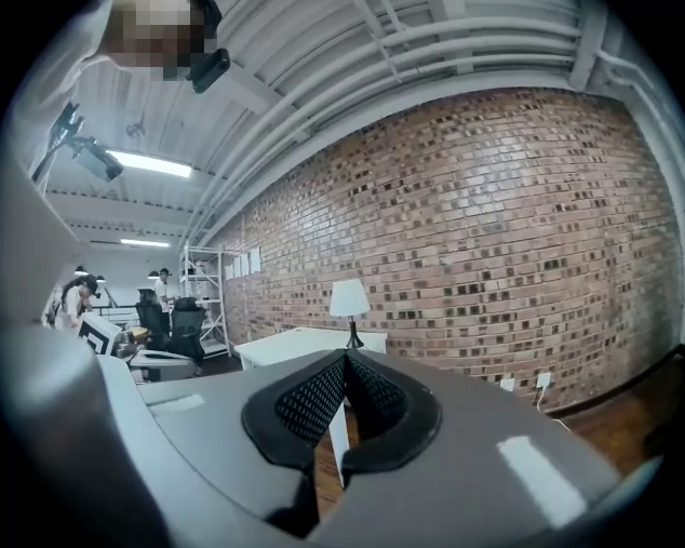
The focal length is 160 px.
The photo places pixel x=276, y=157 at a depth of 1.72 meters.
Pixel x=316, y=307 is more remote from the camera than pixel x=373, y=236 by 0.27 meters.
The depth of pixel x=386, y=203 is 1.02 meters.
Comparing pixel x=224, y=331 with pixel x=441, y=324, the object at greater depth is pixel x=224, y=331.
Seen from the camera, pixel x=253, y=244 lies at a depth of 1.90 meters.
